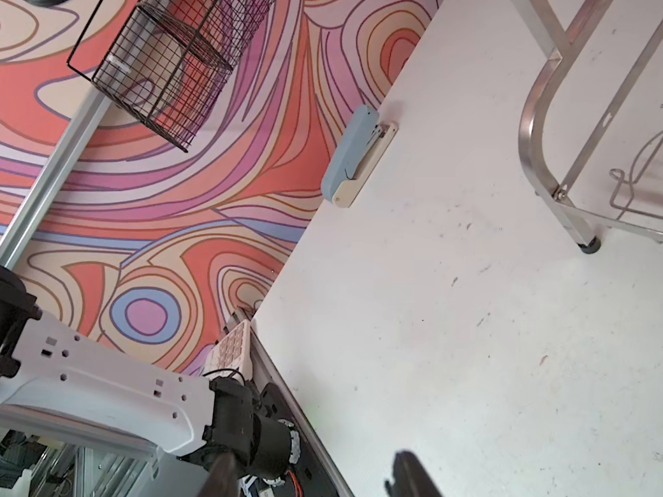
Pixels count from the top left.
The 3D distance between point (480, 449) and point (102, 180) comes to 60 centimeters.
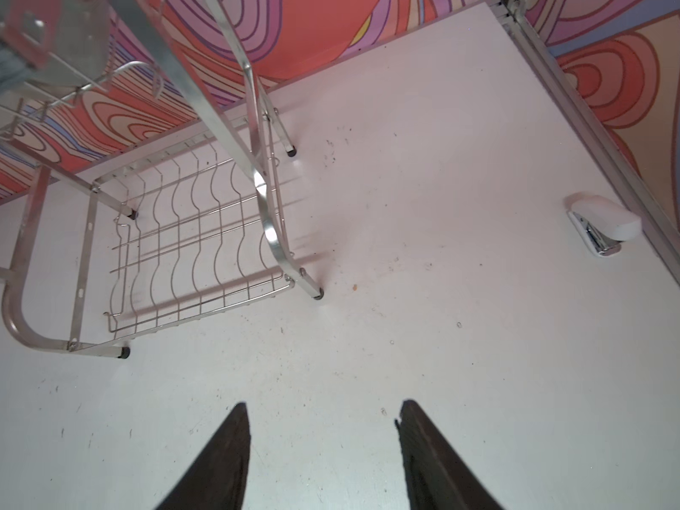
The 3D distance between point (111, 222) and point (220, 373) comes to 36 centimeters.
